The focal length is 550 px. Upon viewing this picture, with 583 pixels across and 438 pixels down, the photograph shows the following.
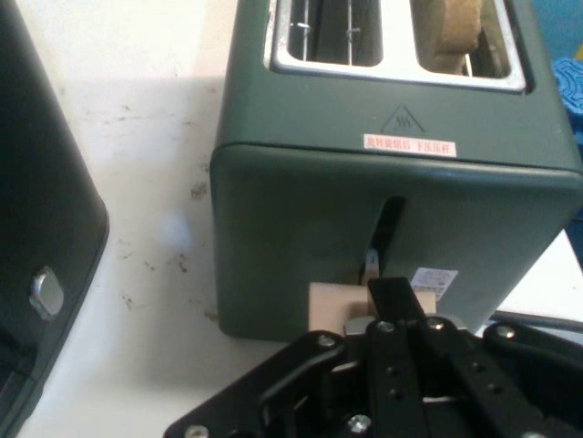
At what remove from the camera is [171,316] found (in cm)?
30.7

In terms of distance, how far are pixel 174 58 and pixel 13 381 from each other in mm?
260

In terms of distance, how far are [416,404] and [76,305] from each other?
0.783 ft

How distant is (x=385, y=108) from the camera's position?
188 millimetres

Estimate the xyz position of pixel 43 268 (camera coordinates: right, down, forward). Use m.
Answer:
(-0.115, 0.023, 0.258)

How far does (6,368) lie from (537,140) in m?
0.249

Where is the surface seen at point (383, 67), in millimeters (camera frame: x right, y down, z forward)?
(33, -54, 200)

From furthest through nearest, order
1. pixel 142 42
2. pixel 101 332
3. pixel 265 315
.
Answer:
1. pixel 142 42
2. pixel 101 332
3. pixel 265 315

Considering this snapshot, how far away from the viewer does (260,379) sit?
0.121 m

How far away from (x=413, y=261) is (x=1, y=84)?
0.560 feet

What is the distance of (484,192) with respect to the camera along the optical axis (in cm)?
18.1

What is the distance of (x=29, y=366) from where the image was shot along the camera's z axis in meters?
0.266

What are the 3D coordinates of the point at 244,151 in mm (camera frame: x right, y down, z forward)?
(-15, -21, 175)

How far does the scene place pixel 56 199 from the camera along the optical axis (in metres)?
0.263

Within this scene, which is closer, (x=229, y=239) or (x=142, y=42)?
(x=229, y=239)

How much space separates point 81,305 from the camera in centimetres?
30.4

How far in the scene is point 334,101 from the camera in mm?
187

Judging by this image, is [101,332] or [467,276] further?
[101,332]

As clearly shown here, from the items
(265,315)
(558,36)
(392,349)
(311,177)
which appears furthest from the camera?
(558,36)

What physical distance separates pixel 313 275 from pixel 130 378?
12.2 centimetres

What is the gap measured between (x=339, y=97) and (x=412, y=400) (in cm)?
11.3

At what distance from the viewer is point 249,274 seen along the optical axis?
9.19 inches

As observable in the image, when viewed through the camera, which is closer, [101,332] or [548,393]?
[548,393]
